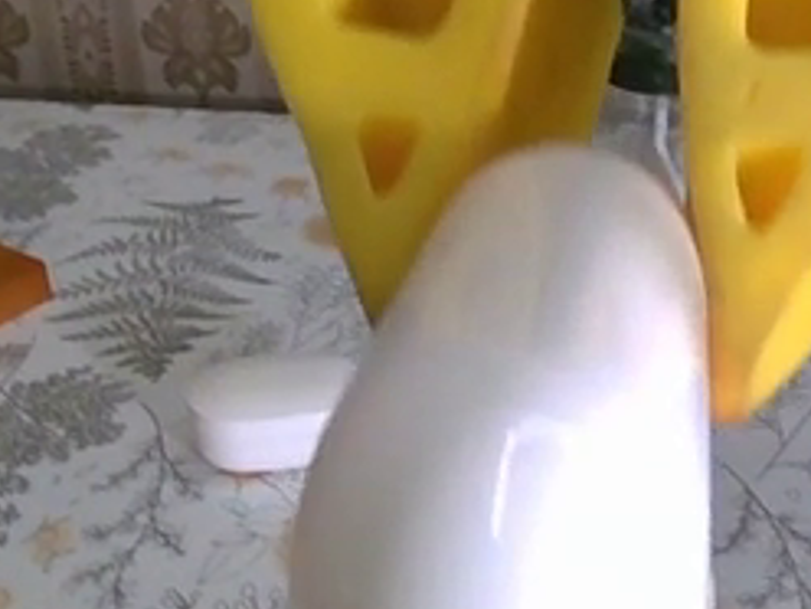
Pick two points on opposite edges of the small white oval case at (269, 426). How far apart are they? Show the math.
Physical size ~ 3.8 cm
Opposite edges: (269, 358), (269, 469)
Size in the image = 469 - 358 = 111 px
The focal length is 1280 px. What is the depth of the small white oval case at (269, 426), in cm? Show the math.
Distance = focal length * physical size / size in the image = 1280 * 3.8 / 111 = 43.8 cm
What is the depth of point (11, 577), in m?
0.38
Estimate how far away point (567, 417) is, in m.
0.07
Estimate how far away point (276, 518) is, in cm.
40.6
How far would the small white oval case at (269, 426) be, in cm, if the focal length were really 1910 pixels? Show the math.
Distance = focal length * physical size / size in the image = 1910 * 3.8 / 111 = 65.4 cm
